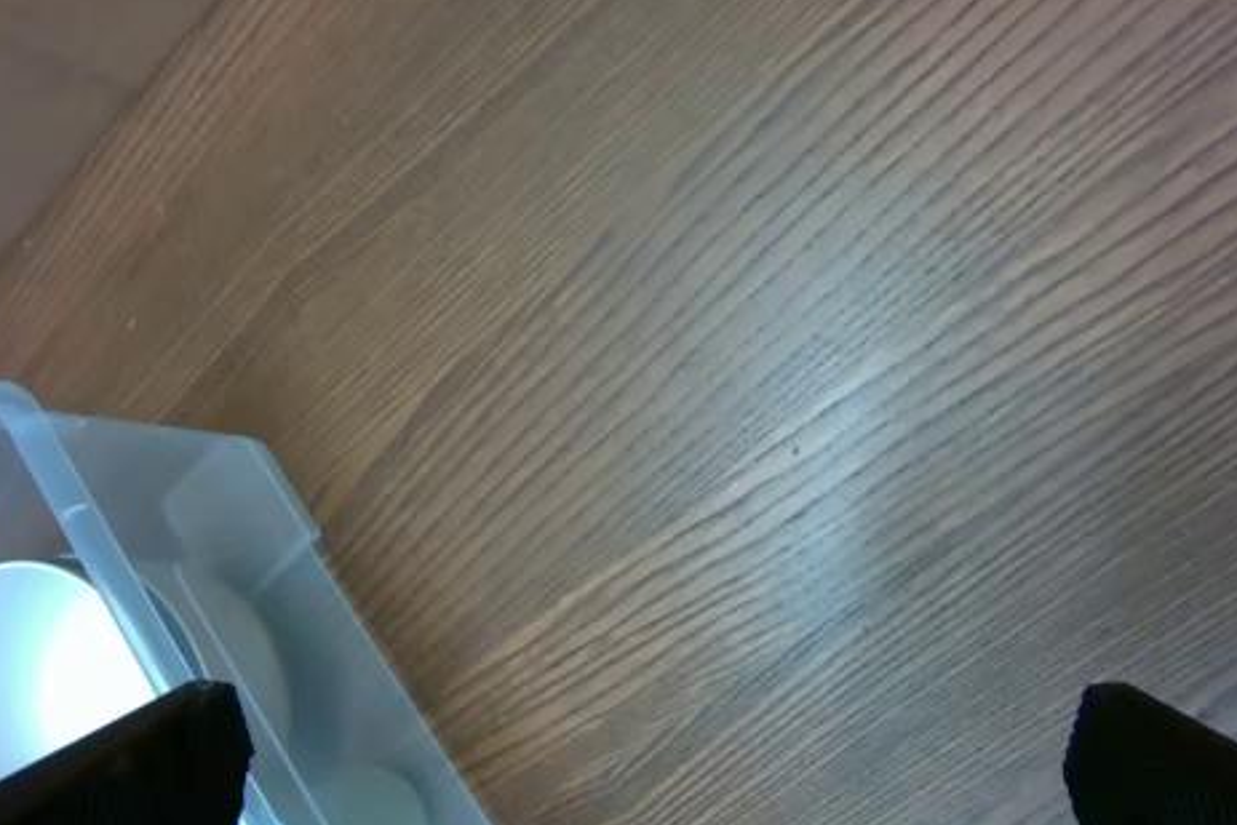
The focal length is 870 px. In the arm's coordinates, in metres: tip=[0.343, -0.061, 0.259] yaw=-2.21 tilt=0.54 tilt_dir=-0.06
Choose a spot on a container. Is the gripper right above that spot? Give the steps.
Container: at (150, 503)
Going straight down, the gripper lands at: (859, 512)
Gap right in the picture ≈ -0.290 m
Gap up in the picture ≈ 0.001 m
Picture right, in the arm's axes = (cos(yaw), sin(yaw)) = (cos(-2.21), sin(-2.21)) = (-0.597, -0.803)
Picture up, in the arm's axes = (-sin(yaw), cos(yaw)) = (0.803, -0.597)
Move = gap right · picture right + gap up · picture up = -0.290 · (-0.597, -0.803) + 0.001 · (0.803, -0.597) = (0.174, 0.232) m
Target = tip + move = (0.343, -0.061) + (0.174, 0.232) = (0.517, 0.171) m
Distance to move = √(0.174² + 0.232²) = 0.290 m
Lined up (within 0.02 m)? 0.290 ≥ 0.02, so no
